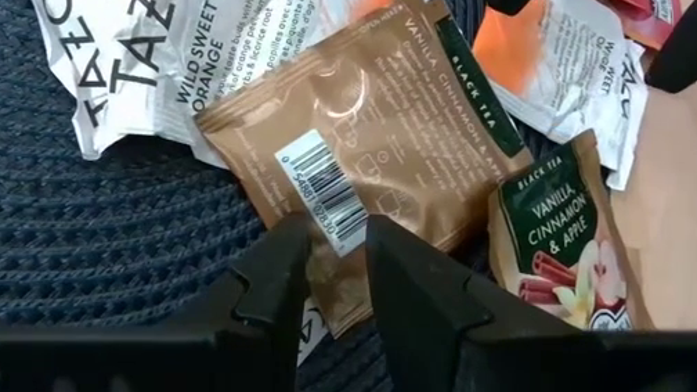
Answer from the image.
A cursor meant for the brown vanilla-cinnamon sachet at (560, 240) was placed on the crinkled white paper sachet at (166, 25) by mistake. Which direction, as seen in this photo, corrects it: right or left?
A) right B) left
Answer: A
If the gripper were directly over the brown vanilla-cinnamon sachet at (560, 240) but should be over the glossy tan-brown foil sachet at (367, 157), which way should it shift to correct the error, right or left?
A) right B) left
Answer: B
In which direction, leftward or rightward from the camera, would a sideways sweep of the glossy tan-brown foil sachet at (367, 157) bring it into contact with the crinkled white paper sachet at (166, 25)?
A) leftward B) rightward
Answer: A
